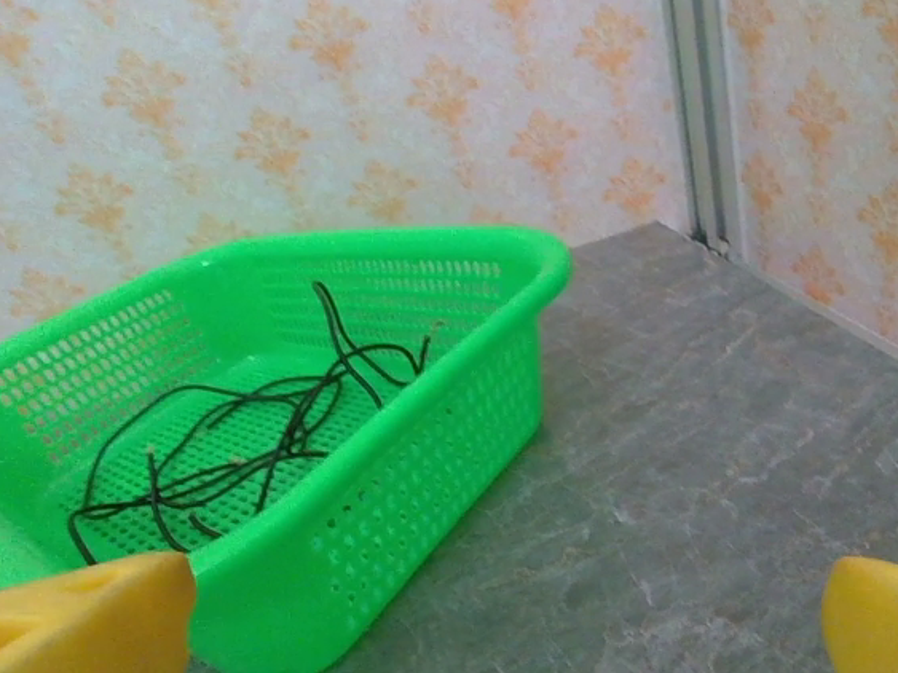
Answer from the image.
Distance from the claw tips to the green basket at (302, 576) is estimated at 140 millimetres.
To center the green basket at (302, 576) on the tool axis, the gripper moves 70 millimetres left and 86 millimetres down.
